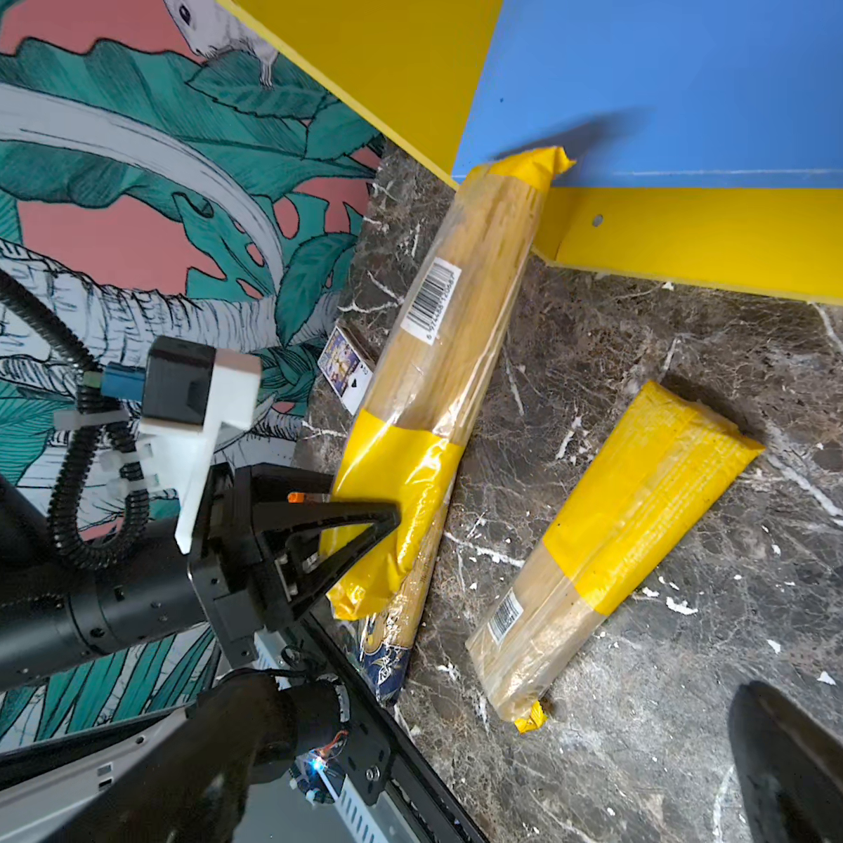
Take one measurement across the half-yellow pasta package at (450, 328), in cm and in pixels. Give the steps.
Actual size ≈ 25.9 cm
Opposite edges: (348, 619), (511, 156)
Size in pixels = sqrt((511 - 348)^2 + (619 - 156)^2) = 491 px
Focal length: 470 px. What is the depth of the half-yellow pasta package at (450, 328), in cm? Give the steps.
Depth = focal length * actual size / size in pixels = 470 * 25.9 / 491 = 24.8 cm
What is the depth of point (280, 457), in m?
0.732
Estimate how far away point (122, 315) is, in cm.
54.1
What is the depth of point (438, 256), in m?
0.240
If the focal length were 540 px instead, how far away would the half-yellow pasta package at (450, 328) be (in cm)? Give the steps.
Depth = focal length * actual size / size in pixels = 540 * 25.9 / 491 = 28.5 cm
